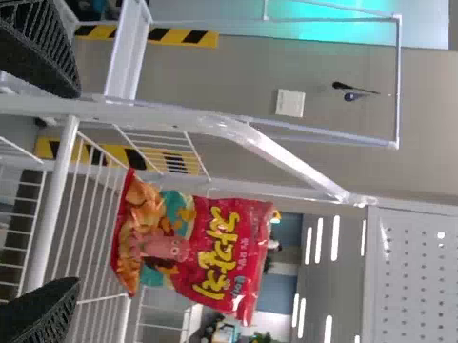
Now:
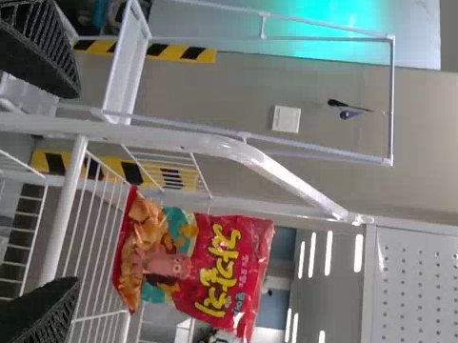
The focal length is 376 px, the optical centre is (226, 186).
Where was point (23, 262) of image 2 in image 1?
[23, 247]
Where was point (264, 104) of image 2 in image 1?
[267, 88]
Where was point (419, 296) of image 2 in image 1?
[422, 279]
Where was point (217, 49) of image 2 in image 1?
[219, 32]
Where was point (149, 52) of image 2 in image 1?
[151, 37]
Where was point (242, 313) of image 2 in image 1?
[242, 296]
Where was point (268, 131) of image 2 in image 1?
[272, 115]
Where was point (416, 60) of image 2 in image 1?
[424, 40]
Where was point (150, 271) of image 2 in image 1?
[148, 254]
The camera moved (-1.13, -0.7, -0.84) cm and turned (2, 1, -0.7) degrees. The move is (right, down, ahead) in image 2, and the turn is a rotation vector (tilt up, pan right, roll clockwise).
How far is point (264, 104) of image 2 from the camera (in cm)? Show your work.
Match in image 1: (267, 88)
Lens distortion: small
Without the rotation = (267, 88) rotated by (-2, -1, 0.7) degrees = (261, 103)
Shift in x = 261 - 264 = -3 px, too small to triangulate
Estimated depth ≈ 171.6 cm
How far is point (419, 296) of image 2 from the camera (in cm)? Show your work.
Match in image 1: (422, 279)
Lens distortion: small
Without the rotation = (422, 279) rotated by (-2, -1, 0.7) degrees = (414, 295)
Shift in x = 414 - 419 = -5 px, too small to triangulate
Estimated depth ≈ 54.2 cm
